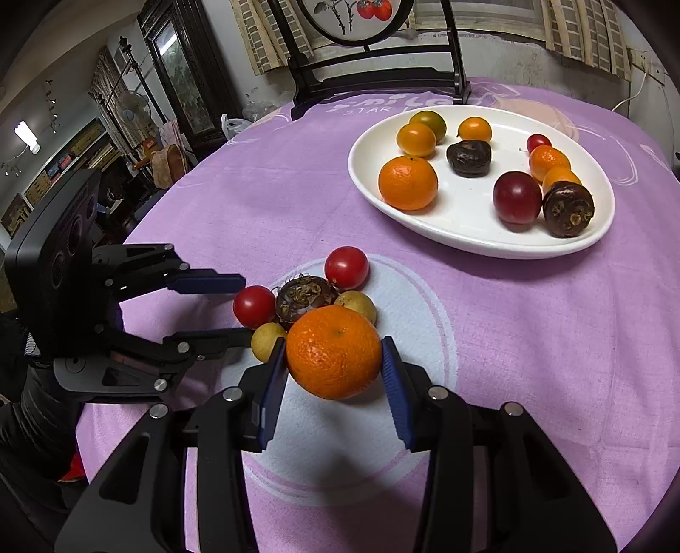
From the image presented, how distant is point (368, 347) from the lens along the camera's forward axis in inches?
4.17

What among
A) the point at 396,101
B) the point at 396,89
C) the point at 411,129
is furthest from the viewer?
the point at 396,89

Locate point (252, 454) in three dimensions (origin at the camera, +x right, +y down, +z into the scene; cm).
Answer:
(-4.9, 10.2, 12.1)

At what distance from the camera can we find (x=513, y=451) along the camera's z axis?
46 mm

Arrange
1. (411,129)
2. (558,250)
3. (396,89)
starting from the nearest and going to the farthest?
1. (558,250)
2. (411,129)
3. (396,89)

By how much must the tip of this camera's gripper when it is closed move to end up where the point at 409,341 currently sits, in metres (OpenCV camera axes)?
(0.040, 0.000, 0.012)

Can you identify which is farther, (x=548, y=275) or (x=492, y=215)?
(x=492, y=215)

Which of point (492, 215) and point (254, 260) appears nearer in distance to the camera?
point (492, 215)

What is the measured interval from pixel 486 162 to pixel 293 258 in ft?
0.620

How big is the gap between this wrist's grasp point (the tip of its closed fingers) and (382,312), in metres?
0.043

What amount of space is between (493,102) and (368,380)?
0.455m

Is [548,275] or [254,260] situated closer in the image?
[548,275]

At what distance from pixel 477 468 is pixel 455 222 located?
0.527ft

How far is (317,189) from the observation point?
0.863 ft

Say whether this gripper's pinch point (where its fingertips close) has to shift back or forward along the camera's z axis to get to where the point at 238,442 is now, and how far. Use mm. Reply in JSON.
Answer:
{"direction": "back", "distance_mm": 68}

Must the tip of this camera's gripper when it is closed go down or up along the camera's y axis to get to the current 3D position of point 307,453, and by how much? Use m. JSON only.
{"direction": "down", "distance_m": 0.057}

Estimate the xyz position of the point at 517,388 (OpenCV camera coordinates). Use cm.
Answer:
(9.4, 5.7, 10.3)

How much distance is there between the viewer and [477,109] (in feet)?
0.792

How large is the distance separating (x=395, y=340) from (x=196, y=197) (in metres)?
0.369

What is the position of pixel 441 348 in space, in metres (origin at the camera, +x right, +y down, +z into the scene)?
(0.058, 0.039, 0.133)

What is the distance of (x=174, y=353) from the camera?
0.406 feet

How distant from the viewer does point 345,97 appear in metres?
0.468

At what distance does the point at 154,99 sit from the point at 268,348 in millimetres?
2308

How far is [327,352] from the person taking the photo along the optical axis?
0.330 ft

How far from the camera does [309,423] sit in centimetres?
12.8

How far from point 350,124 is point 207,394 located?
0.392 m

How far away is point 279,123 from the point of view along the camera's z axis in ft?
1.570
